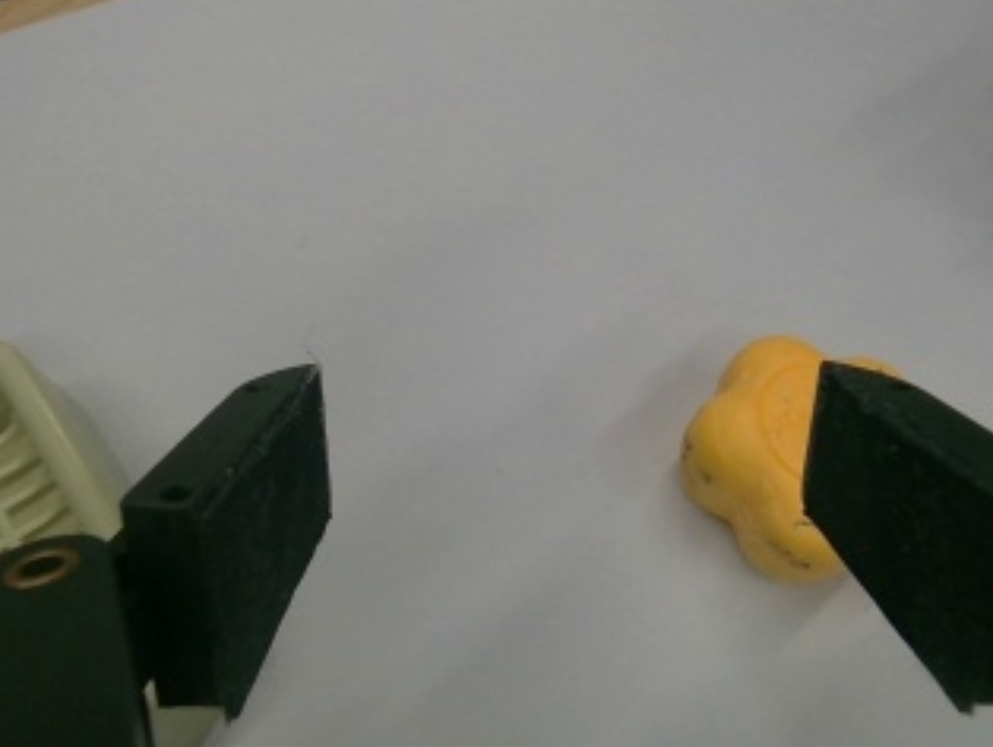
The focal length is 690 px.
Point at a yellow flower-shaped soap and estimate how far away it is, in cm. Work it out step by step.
Location: (744, 441)
Edge pixels: (748, 345), (766, 575)
Span in pixels = sqrt((766 - 748)**2 + (575 - 345)**2) = 231 px
True span ~ 6.1 cm
Depth = focal length * true span / span in pixels = 690 * 6.1 / 231 = 18.2 cm
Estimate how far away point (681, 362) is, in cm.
22.0
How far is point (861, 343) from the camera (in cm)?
22.6
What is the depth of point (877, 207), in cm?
26.3
